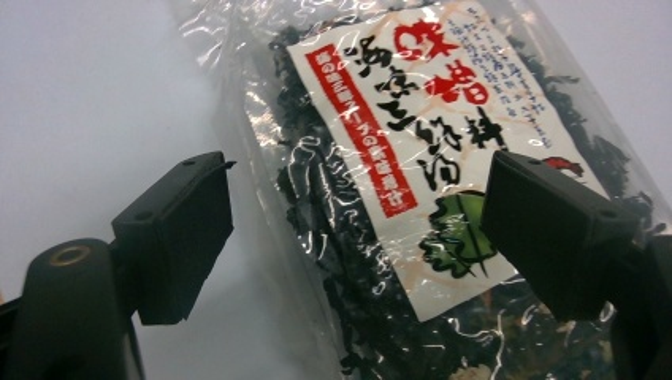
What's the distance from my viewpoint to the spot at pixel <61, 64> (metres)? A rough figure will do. around 0.15 m
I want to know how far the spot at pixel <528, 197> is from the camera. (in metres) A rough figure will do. around 0.09 m
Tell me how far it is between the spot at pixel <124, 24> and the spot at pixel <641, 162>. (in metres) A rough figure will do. around 0.26 m
